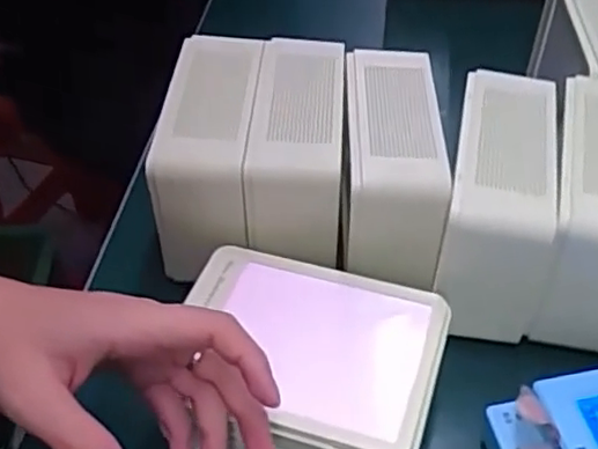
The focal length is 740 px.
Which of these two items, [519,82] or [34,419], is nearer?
[34,419]

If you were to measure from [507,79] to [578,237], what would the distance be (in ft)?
0.409

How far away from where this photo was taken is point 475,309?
0.428 metres

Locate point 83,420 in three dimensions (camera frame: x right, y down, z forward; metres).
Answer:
(-0.084, 0.077, 0.292)

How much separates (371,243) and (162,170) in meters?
0.126

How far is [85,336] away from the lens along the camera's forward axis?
30.5 cm

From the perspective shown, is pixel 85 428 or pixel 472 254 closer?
pixel 85 428

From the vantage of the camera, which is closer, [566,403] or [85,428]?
[85,428]

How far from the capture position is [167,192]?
41.8cm

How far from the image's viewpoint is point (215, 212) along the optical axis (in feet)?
1.379

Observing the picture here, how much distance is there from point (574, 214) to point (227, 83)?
0.226m

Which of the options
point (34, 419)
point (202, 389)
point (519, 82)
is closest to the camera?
point (34, 419)

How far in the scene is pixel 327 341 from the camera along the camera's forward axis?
1.379ft

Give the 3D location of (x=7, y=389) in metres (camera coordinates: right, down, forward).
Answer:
(-0.115, 0.065, 0.293)

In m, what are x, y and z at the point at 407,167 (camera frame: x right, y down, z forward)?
(0.059, -0.031, 0.398)

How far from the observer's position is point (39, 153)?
1061 mm

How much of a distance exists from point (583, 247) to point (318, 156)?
14.7cm

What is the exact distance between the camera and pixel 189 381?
1.107ft

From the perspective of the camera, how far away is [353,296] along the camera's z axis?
410 millimetres

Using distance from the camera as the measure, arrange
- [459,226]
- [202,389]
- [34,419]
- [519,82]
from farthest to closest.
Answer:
[519,82] > [459,226] > [202,389] > [34,419]

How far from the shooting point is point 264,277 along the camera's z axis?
423 mm

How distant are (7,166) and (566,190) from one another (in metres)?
0.904

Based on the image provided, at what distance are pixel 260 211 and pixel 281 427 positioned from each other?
0.405ft
